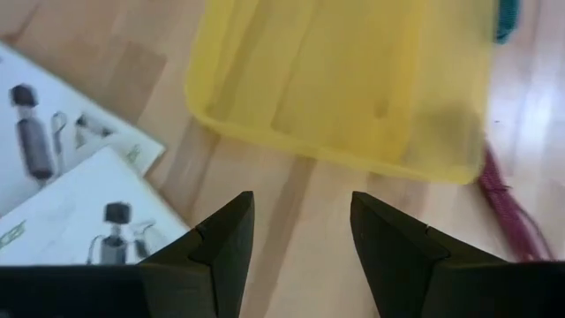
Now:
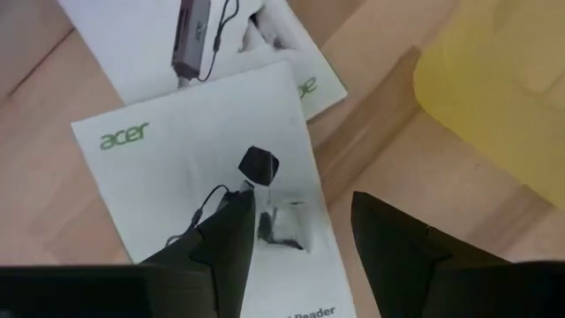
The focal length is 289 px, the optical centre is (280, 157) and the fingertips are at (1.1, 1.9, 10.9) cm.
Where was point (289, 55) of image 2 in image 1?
[114, 136]
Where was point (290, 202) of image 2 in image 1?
[147, 226]
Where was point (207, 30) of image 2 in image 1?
[44, 143]
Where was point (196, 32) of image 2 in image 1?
[38, 146]
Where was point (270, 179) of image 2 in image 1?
[129, 218]
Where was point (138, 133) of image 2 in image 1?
[19, 230]
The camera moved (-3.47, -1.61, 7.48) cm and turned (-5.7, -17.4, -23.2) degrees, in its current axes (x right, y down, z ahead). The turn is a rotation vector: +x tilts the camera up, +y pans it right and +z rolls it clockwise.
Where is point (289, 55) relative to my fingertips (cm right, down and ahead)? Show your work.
In image 1: (114, 136)
Lens distortion: small
With the camera's turn undone = (114, 136) rotated by (5.7, 17.4, 23.2) degrees = (236, 69)
Disparity in x = 236 - 289 = -53 px
Pixels from centre = 236 - 280 = -44 px
Depth = (focal length * move right - pixels from centre * move ahead) / disparity = (289 * (-3.47) - (-44) * 7.48) / (-53) = (-1002.83 - (-329.12)) / (-53) = -673.71 / (-53) = 12.7 cm
Right of the camera = (x - centre x) * depth / focal length = (289 - 280) * 12.7 / 289 = 0.4 cm
Down from the camera = (y - centre y) * depth / focal length = (55 - 157) * 12.7 / 289 = -4.5 cm
From the fingertips = (right, down, depth) - fingertips = (0.4, -4.5, 12.7) - (1.1, 1.9, 10.9) = (-0.7, -6.4, 1.8) cm
If I closed now, would that point be between the fingertips? no
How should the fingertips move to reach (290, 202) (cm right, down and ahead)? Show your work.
In image 1: (147, 226)
Lens distortion: small
With the camera's turn undone = (147, 226) rotated by (5.7, 17.4, 23.2) degrees = (233, 157)
Disparity in x = 233 - 290 = -57 px
Pixels from centre = 233 - 280 = -47 px
Depth = (focal length * move right - pixels from centre * move ahead) / disparity = (289 * (-3.47) - (-47) * 7.48) / (-57) = (-1002.83 - (-351.56)) / (-57) = -651.27 / (-57) = 11.4 cm
Right of the camera = (x - centre x) * depth / focal length = (290 - 280) * 11.4 / 289 = 0.4 cm
Down from the camera = (y - centre y) * depth / focal length = (202 - 157) * 11.4 / 289 = 1.8 cm
From the fingertips = (right, down, depth) - fingertips = (0.4, 1.8, 11.4) - (1.1, 1.9, 10.9) = (-0.7, -0.1, 0.5) cm
If I closed now, would that point be between the fingertips? yes
